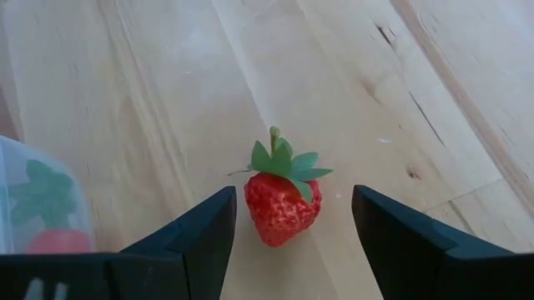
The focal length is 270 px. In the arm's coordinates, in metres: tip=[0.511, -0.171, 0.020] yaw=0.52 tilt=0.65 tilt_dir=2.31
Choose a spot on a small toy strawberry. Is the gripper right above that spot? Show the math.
Small toy strawberry: at (282, 192)
Going straight down, the gripper lands at: (296, 195)
Offset right in the image ≈ -0.004 m
Offset up in the image ≈ 0.000 m
Image right, in the arm's axes = (cos(yaw), sin(yaw)) = (cos(0.52), sin(0.52)) = (0.868, 0.497)
Image up, in the arm's axes = (-sin(yaw), cos(yaw)) = (-0.497, 0.868)
Move = offset right × image right + offset up × image up = -0.004 × (0.868, 0.497) + 0.000 × (-0.497, 0.868) = (-0.003, -0.002) m
New position = tip + move = (0.511, -0.171) + (-0.003, -0.002) = (0.508, -0.173) m
Distance to move = √((-0.003)² + (-0.002)²) = 0.004 m
Lined up (within 0.02 m)? 0.004 < 0.02, so yes
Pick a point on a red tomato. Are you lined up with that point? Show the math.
Red tomato: at (56, 241)
Going straight down, the gripper lands at: (296, 195)
Offset right in the image ≈ -0.116 m
Offset up in the image ≈ -0.020 m
Image right, in the arm's axes = (cos(yaw), sin(yaw)) = (cos(0.52), sin(0.52)) = (0.868, 0.497)
Image up, in the arm's axes = (-sin(yaw), cos(yaw)) = (-0.497, 0.868)
Move = offset right × image right + offset up × image up = -0.116 × (0.868, 0.497) + (-0.020) × (-0.497, 0.868) = (-0.091, -0.075) m
New position = tip + move = (0.511, -0.171) + (-0.091, -0.075) = (0.420, -0.246) m
Distance to move = √((-0.091)² + (-0.075)²) = 0.118 m
Lined up (within 0.02 m)? 0.118 ≥ 0.02, so no
